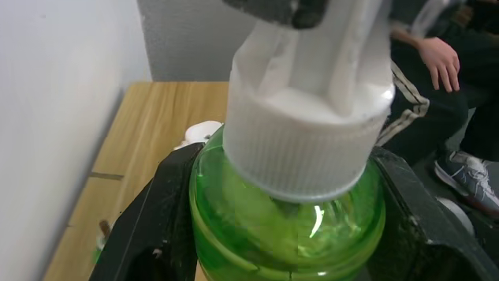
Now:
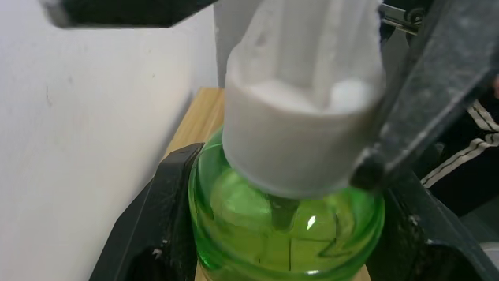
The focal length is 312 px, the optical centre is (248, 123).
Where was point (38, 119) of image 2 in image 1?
out of view
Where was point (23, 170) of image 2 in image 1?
out of view
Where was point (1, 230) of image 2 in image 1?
out of view
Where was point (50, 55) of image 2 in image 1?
out of view
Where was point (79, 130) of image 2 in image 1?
out of view
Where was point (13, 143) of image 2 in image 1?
out of view
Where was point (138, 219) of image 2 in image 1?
on the gripper
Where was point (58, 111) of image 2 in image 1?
out of view
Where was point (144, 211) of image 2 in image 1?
on the gripper
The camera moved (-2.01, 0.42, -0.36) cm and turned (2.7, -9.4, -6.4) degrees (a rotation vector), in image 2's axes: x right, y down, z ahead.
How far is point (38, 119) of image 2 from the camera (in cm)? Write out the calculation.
Match in image 1: out of view, so can't triangulate
Depth by eye ≈ 26.2 cm
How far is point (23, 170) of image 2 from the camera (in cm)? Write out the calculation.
Match in image 1: out of view, so can't triangulate
Depth by eye ≈ 25.1 cm
